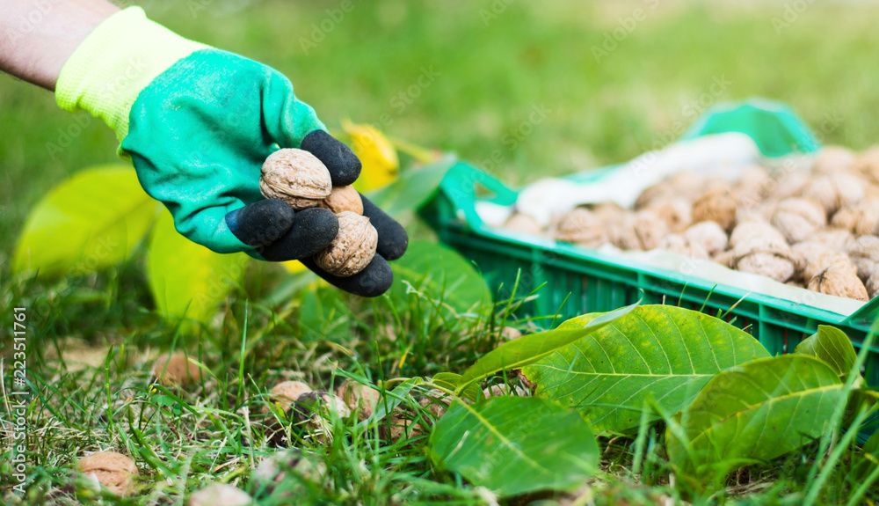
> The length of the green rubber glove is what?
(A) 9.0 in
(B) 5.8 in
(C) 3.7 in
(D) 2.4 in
A
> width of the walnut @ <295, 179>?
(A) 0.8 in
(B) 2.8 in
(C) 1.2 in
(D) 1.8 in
C
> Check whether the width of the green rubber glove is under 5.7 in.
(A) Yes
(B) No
A
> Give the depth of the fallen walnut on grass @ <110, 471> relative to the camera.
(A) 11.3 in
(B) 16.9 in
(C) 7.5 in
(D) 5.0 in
B
